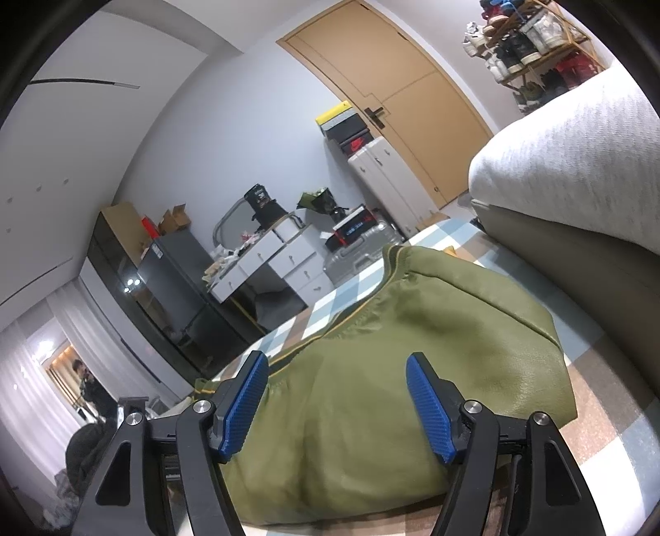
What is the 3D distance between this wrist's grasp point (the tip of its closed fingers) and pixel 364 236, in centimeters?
129.9

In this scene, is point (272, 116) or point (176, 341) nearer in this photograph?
point (272, 116)

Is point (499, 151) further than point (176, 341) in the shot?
No

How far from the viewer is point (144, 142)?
175.1 centimetres

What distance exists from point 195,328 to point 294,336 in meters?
1.96

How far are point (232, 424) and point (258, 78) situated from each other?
7.914 ft

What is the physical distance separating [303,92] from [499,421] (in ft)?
7.35

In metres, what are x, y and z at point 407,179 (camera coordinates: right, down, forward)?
(0.415, -0.635, 1.392)

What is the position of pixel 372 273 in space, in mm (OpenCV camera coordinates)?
(66, -24, 494)

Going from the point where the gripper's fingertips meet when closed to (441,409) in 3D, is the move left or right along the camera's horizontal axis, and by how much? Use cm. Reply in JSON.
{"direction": "right", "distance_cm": 3.3}

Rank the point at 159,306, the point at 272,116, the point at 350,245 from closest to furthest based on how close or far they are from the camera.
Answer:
the point at 350,245 → the point at 272,116 → the point at 159,306

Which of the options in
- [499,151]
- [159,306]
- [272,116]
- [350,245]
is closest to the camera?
[499,151]

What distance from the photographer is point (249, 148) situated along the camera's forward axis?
1810mm

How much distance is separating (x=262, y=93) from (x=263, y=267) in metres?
1.51

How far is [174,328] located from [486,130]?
11.087 feet

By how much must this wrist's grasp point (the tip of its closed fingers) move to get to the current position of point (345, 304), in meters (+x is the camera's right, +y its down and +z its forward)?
(0.013, -0.002, 0.325)

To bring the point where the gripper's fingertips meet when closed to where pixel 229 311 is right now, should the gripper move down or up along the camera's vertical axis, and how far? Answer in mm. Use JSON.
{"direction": "down", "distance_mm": 188}

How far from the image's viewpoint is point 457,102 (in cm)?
149.4

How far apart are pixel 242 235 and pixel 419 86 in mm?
1868

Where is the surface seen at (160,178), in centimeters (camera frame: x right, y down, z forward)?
(-178.6, -107.8, 193.6)

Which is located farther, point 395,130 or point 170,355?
point 170,355

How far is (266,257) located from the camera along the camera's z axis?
68.15 inches

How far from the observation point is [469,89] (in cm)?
136.2

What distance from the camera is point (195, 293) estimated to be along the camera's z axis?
74.03 inches

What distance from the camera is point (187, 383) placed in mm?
2452

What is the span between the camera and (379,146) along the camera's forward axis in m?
1.33

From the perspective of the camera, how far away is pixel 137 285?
6.600 ft
